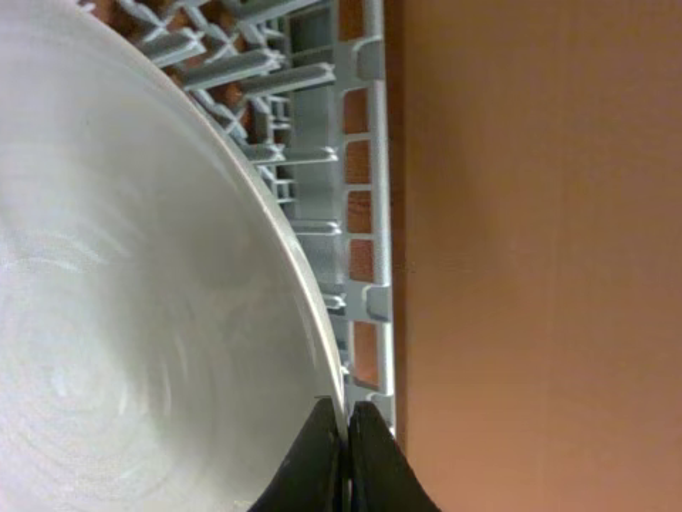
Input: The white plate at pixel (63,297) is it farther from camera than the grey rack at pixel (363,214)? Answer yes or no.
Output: No.
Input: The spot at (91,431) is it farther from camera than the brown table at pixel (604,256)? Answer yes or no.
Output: No.
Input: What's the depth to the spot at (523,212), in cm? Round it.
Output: The depth is 41 cm.
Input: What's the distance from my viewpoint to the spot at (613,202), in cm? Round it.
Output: Depth: 38 cm.
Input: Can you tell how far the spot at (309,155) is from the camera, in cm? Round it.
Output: I'd estimate 38 cm.
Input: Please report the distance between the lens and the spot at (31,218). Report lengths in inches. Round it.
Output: I'd say 4 in.
